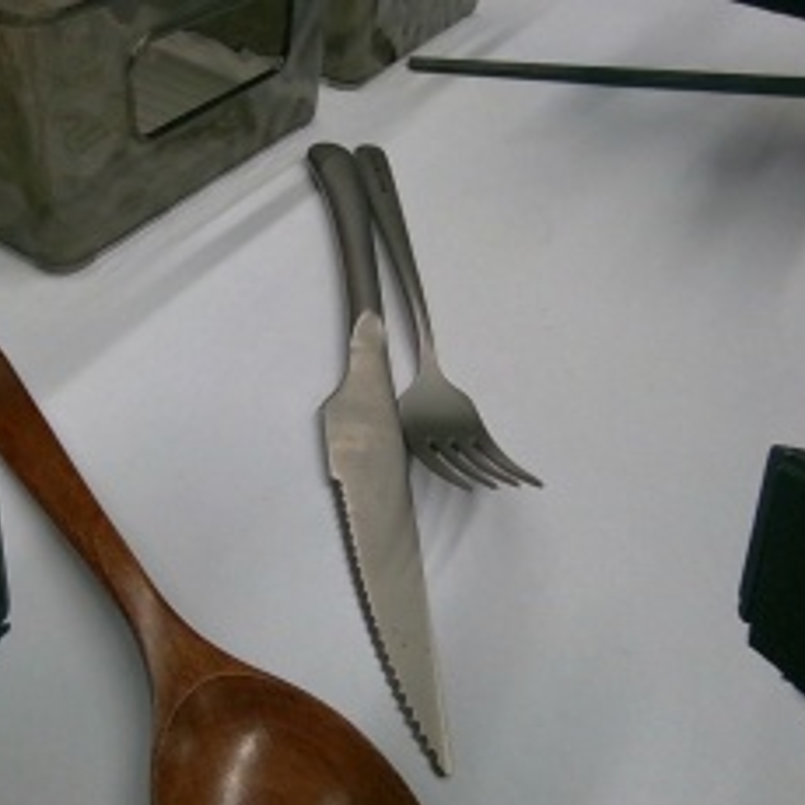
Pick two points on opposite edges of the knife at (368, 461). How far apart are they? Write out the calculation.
Actual size ≈ 2.0 cm
Opposite edges: (329, 468), (405, 456)
Size in pixels = √((405 − 329)² + (468 − 456)²) = 77 px
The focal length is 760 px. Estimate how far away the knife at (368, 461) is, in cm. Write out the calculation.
Depth = focal length × actual size / size in pixels = 760 × 2.0 / 77 = 19.7 cm
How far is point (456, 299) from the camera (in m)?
0.251
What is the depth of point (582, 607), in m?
0.177
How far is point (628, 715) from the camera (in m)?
0.161
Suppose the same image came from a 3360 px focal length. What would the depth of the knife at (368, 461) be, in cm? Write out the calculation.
Depth = focal length × actual size / size in pixels = 3360 × 2.0 / 77 = 87.3 cm
